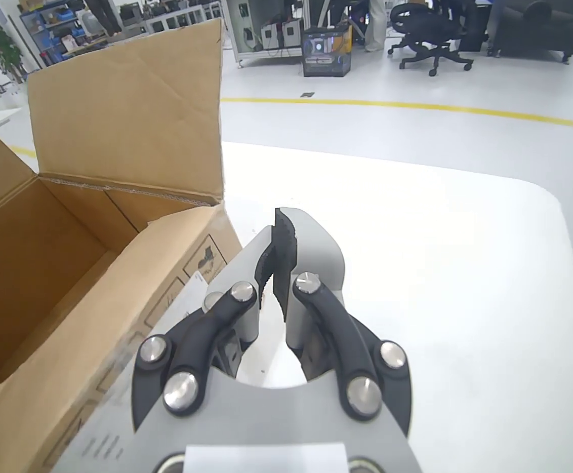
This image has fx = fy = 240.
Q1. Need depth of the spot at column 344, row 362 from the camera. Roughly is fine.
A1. Estimated at 6 cm.

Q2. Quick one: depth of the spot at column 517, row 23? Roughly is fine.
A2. I'd estimate 201 cm.

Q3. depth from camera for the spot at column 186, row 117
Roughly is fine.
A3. It's about 17 cm away.

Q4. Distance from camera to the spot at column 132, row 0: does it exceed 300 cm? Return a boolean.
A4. true

